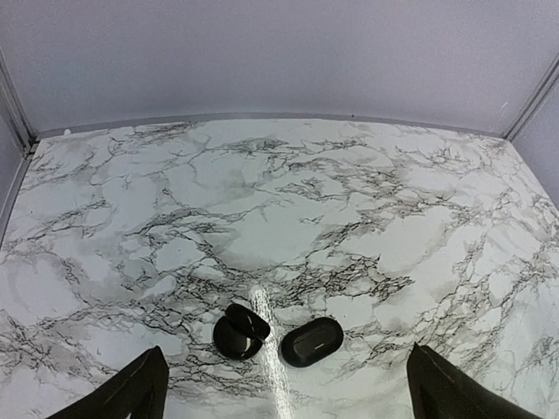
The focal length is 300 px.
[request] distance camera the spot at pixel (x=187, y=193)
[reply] approximately 37.0 cm
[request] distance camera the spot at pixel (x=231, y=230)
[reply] approximately 34.9 cm
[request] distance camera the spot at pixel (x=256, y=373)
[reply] approximately 26.0 cm
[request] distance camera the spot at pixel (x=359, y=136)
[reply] approximately 50.0 cm
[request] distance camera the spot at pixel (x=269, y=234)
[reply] approximately 35.5 cm
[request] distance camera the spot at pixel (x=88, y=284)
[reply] approximately 27.6 cm
